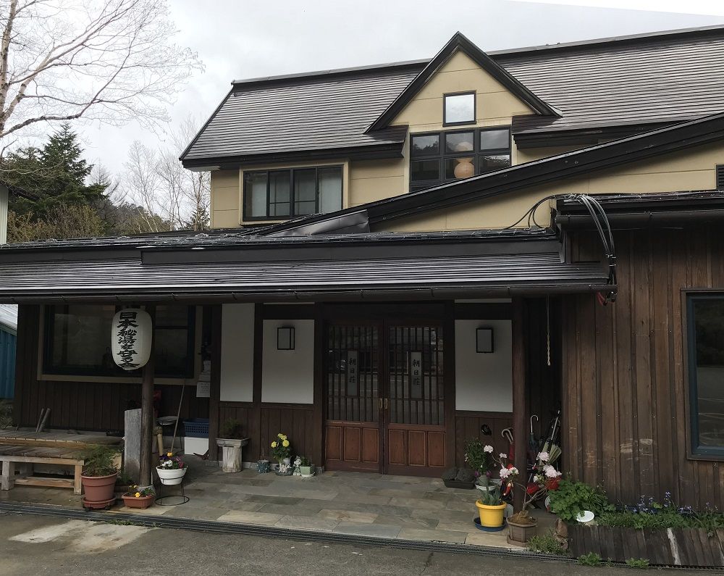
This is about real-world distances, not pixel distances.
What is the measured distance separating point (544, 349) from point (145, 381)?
558 cm

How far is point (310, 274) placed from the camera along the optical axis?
275 inches

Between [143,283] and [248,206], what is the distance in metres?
5.38

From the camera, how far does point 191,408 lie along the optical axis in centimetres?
1018

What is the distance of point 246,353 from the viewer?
31.0 ft

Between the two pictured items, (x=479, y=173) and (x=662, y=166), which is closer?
(x=662, y=166)

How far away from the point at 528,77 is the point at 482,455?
8.28 metres

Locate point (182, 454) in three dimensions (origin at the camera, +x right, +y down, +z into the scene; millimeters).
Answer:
(-3156, 2933, 9805)

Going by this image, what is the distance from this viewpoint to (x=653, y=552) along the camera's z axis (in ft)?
17.7

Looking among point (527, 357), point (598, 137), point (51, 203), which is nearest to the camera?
point (527, 357)

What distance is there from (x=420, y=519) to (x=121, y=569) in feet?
11.0

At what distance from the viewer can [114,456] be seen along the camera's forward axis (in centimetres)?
746

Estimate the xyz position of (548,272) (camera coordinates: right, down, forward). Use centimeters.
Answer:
(206, -17, 615)

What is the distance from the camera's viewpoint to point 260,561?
565cm

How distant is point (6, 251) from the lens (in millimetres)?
8875

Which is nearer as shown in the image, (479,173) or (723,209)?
(723,209)

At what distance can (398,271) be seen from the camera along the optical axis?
22.1ft

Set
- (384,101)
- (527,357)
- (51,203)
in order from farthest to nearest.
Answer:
1. (51,203)
2. (384,101)
3. (527,357)

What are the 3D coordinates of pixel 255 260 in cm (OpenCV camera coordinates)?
(-145, -37, 756)

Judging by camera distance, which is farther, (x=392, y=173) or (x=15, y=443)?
(x=392, y=173)

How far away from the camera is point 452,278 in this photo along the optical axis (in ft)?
20.7

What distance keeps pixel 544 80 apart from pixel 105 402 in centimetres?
1101

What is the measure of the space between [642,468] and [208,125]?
11.9m
